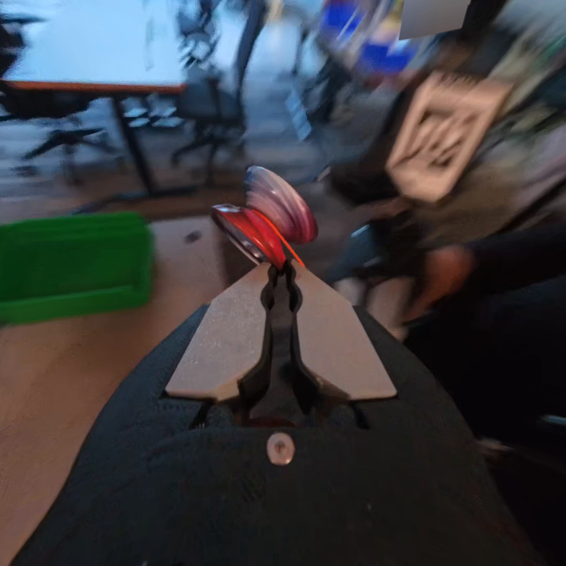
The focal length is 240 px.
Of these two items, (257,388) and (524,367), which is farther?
(524,367)

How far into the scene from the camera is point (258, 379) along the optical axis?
2.78 inches

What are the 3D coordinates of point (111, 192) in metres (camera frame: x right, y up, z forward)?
(-1.281, 0.674, 1.771)

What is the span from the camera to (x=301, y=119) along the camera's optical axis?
2.65 m

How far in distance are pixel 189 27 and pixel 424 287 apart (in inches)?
146.14

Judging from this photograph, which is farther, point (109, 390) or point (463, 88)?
point (463, 88)

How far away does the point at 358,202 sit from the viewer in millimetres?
193

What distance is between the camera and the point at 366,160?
16.2 cm

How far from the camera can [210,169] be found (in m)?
1.90

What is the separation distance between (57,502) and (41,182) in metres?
2.54

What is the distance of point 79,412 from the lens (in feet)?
1.40

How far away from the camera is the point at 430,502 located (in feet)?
0.14

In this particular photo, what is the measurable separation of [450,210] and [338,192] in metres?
2.55

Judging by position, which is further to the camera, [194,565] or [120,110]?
[120,110]

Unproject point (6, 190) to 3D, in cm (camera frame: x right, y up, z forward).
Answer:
(-193.2, 64.3, 165.8)

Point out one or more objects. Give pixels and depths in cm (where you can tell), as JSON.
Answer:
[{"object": "green bin", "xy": [73, 263], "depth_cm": 58.1}, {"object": "red yoyo", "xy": [263, 217], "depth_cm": 13.6}, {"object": "wooden table", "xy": [61, 383], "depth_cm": 44.8}, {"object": "red string", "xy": [293, 251]}]

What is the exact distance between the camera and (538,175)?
49.59 inches

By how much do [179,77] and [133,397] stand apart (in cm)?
174.5
